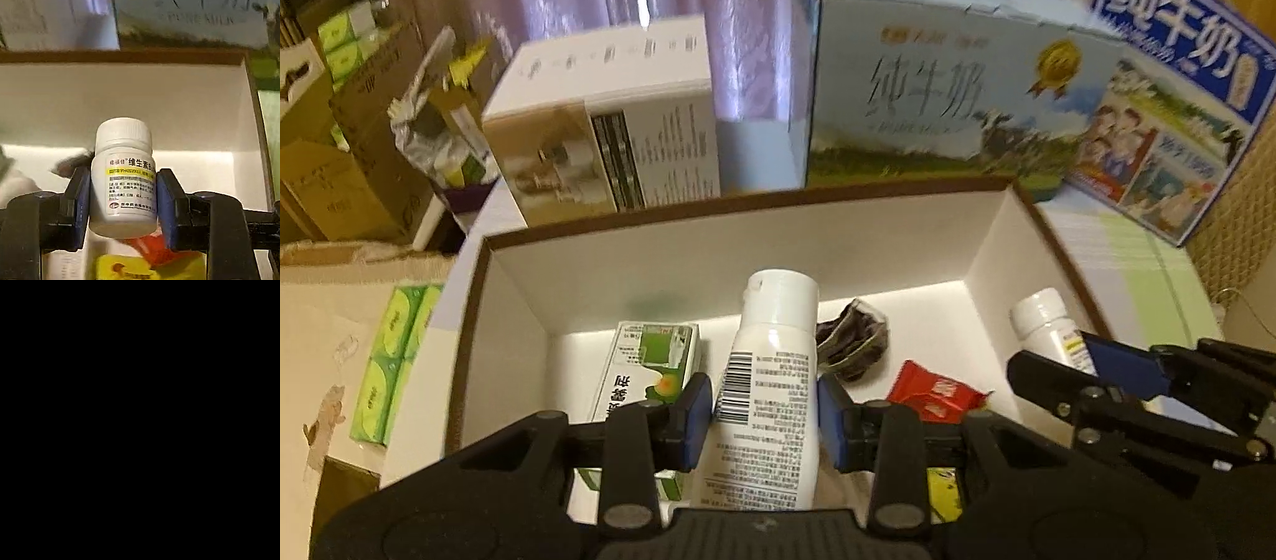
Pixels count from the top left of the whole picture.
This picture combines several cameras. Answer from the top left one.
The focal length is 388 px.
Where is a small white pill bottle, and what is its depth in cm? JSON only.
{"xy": [123, 173], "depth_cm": 13.4}
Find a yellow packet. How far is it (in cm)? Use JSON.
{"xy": [145, 270], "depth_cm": 26.5}
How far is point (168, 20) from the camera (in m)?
0.373
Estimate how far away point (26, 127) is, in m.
0.366
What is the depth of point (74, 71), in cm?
31.2
